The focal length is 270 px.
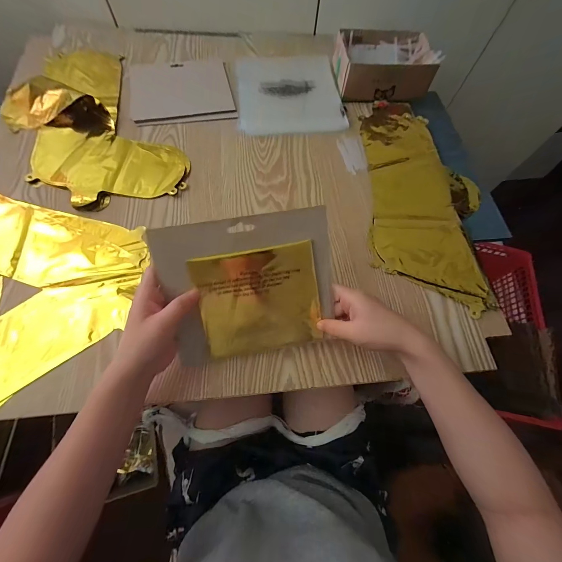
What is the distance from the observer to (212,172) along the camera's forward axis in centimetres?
47.9

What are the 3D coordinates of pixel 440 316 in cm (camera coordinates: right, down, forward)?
(22.8, 5.0, 39.0)

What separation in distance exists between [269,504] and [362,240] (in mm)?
390

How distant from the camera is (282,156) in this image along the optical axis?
507 millimetres

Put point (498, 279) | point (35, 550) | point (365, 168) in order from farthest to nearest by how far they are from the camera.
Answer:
1. point (498, 279)
2. point (365, 168)
3. point (35, 550)

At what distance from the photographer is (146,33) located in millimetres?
636

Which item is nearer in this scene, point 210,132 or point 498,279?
point 210,132

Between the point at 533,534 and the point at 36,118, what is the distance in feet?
2.92

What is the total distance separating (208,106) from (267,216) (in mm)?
409

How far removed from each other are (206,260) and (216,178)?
9.69 inches

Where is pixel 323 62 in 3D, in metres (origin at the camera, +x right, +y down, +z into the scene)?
(0.097, -0.501, 0.623)

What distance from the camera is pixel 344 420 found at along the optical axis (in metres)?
0.44

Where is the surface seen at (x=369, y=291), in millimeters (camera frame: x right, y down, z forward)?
(130, 15, 401)

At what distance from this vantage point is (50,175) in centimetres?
45.3

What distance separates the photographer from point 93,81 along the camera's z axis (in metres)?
0.56

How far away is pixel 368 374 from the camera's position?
0.35 metres

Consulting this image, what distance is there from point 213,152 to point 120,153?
162 millimetres

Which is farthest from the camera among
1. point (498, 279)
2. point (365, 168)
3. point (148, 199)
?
point (498, 279)

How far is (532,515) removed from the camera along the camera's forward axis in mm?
253

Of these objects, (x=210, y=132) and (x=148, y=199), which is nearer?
(x=148, y=199)

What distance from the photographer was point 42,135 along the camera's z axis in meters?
0.49

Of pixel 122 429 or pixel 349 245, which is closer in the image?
pixel 122 429

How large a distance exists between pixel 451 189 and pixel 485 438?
412 mm
